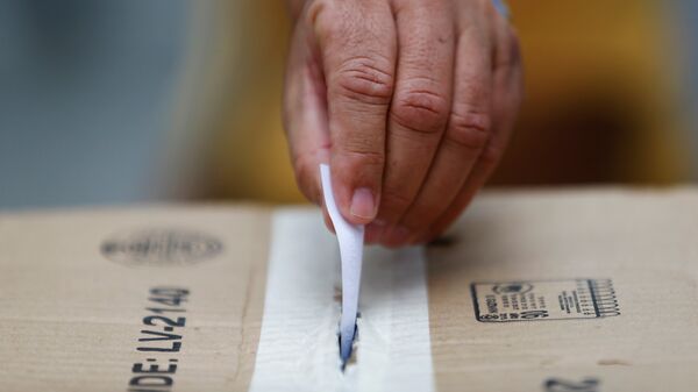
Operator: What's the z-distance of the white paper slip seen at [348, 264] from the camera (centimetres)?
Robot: 45.7 cm
